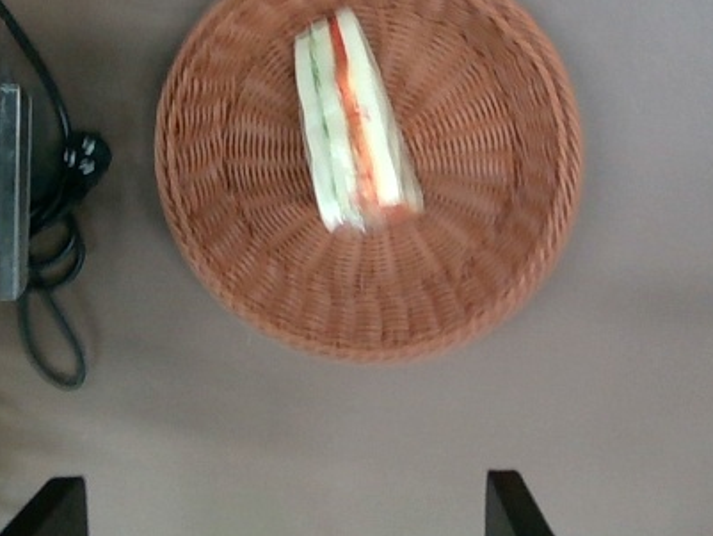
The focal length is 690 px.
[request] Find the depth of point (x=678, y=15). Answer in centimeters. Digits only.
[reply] 45.9
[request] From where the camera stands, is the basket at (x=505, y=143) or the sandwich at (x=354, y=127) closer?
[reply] sandwich
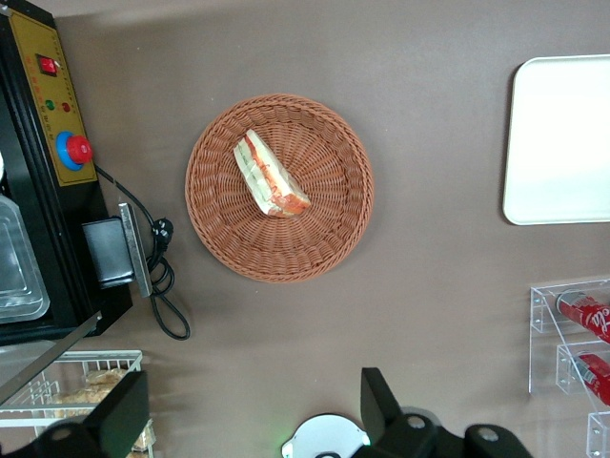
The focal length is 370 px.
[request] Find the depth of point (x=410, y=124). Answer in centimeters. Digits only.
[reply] 59.9
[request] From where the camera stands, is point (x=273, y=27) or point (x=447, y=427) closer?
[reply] point (x=273, y=27)
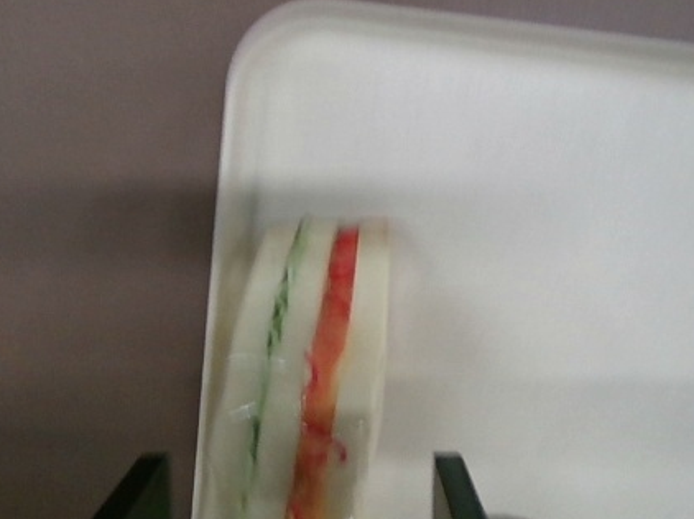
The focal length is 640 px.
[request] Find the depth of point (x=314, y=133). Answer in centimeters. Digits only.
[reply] 23.6
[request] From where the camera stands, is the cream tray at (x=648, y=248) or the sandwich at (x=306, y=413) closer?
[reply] sandwich
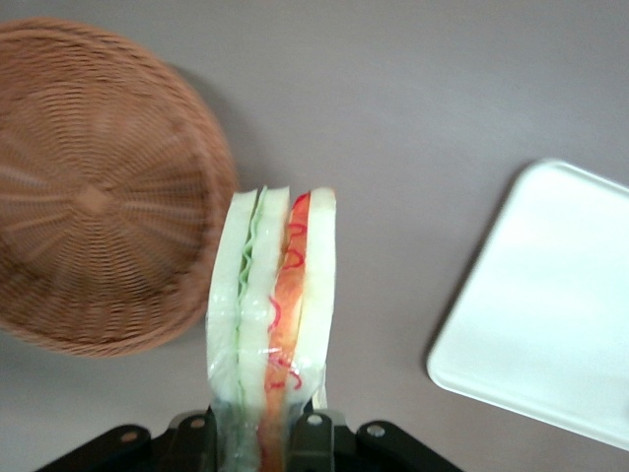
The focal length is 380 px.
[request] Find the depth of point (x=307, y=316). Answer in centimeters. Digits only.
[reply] 11.0
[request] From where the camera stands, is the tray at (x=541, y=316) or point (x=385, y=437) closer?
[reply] point (x=385, y=437)
